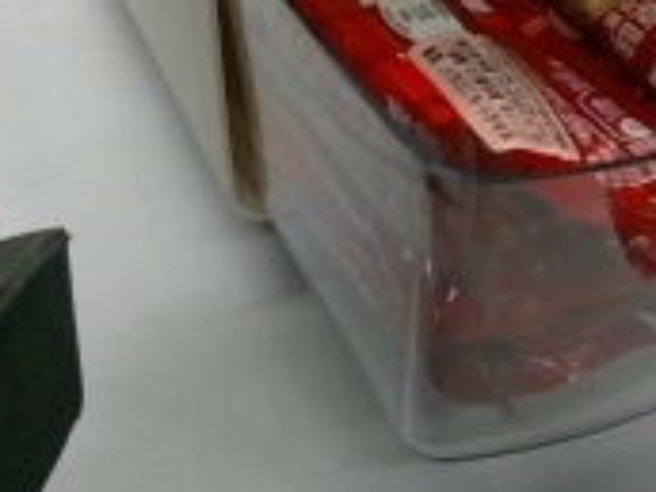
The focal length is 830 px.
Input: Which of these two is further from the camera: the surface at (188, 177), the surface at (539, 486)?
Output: The surface at (188, 177) is deeper.
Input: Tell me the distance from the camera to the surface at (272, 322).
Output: Its depth is about 16.9 centimetres.
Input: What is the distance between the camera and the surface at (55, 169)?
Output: Approximately 20.0 centimetres.
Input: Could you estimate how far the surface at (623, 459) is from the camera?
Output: Maybe 14.8 centimetres.
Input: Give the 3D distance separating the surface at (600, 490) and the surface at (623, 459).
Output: 0.8 centimetres
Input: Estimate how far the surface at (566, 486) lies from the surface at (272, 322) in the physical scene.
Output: The distance is about 6.4 centimetres.
